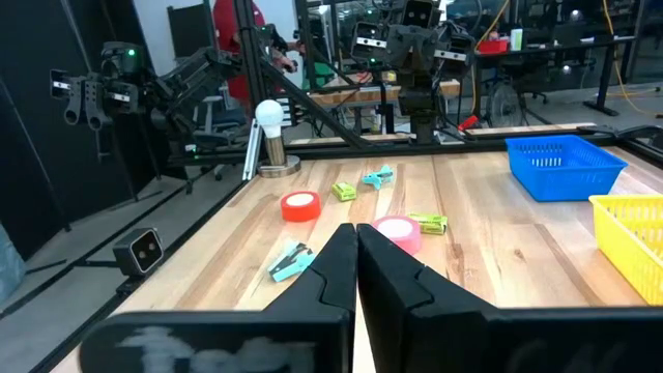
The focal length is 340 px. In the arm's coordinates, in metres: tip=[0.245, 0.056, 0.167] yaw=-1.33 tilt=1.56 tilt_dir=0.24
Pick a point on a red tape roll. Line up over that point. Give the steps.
Red tape roll: at (300, 203)
Where the gripper would land: below the image
Offset right in the image ≈ -0.079 m
Offset up in the image ≈ 0.383 m
Image right, in the arm's axes = (cos(yaw), sin(yaw)) = (cos(-1.33), sin(-1.33)) = (0.238, -0.971)
Image up, in the arm's axes = (-sin(yaw), cos(yaw)) = (0.971, 0.238)
Move = offset right × image right + offset up × image up = -0.079 × (0.238, -0.971) + 0.383 × (0.971, 0.238) = (0.353, 0.168) m
Target = tip + move = (0.245, 0.056) + (0.353, 0.168) = (0.598, 0.224) m
Length of the move = √(0.353² + 0.168²) = 0.391 m
Lined up before moving (within 0.02 m)? 0.391 ≥ 0.02, so no
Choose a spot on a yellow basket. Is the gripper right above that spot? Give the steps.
Yellow basket: at (627, 213)
Where the gripper would land: below the image
Offset right in the image ≈ 0.295 m
Offset up in the image ≈ 0.234 m
Image right, in the arm's axes = (cos(yaw), sin(yaw)) = (cos(-1.33), sin(-1.33)) = (0.238, -0.971)
Image up, in the arm's axes = (-sin(yaw), cos(yaw)) = (0.971, 0.238)
Move = offset right × image right + offset up × image up = 0.295 × (0.238, -0.971) + 0.234 × (0.971, 0.238) = (0.297, -0.231) m
Target = tip + move = (0.245, 0.056) + (0.297, -0.231) = (0.542, -0.175) m
Length of the move = √(0.297² + (-0.231)²) = 0.376 m
Lined up (within 0.02 m)? 0.376 ≥ 0.02, so no
